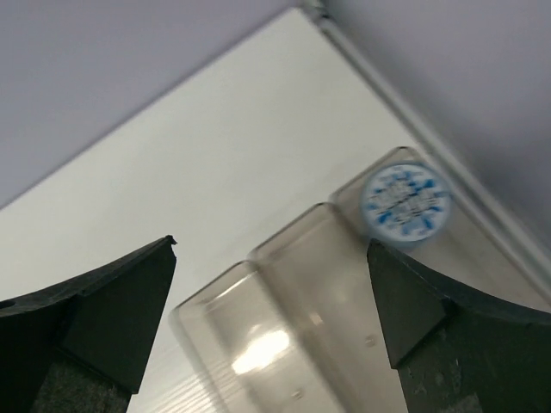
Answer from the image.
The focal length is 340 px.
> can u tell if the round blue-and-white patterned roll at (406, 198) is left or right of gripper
Pretty sure it's right.
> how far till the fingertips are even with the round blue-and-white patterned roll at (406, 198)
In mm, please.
Close to 82 mm.
